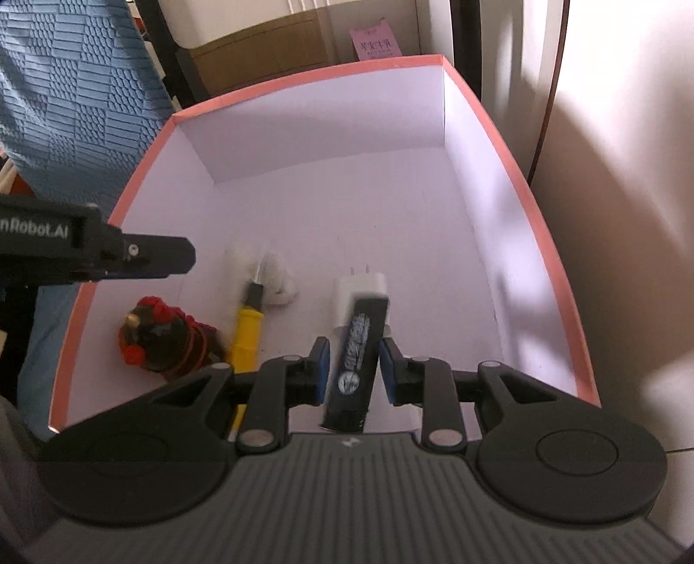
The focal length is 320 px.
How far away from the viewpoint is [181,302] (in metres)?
0.296

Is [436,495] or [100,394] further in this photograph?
[100,394]

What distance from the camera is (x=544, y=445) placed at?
4.9 centimetres

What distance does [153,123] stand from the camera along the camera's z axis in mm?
310

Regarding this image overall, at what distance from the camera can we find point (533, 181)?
0.368 meters

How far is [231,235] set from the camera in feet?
1.084

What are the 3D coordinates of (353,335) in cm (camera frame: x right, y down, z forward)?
(0.0, 2.6, 13.4)

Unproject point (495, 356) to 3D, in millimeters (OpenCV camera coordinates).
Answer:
(107, 63, 220)

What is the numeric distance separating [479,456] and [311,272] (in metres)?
0.249

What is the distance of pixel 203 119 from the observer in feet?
0.981

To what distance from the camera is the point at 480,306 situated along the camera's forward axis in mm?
243

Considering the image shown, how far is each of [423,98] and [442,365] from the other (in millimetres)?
304

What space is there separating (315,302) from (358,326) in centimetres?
14.0

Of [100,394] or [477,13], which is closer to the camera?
[100,394]

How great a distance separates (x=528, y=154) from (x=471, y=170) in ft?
0.572

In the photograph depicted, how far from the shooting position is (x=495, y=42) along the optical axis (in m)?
0.332

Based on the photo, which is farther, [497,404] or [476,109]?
[476,109]

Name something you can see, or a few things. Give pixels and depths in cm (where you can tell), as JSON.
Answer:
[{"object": "yellow-handled screwdriver", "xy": [250, 326], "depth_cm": 23.1}, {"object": "white charger plug", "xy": [360, 286]}, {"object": "blue textured cloth", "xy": [74, 100]}, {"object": "pink-rimmed white box", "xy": [477, 152], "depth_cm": 22.9}, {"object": "white wall", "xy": [629, 174]}]
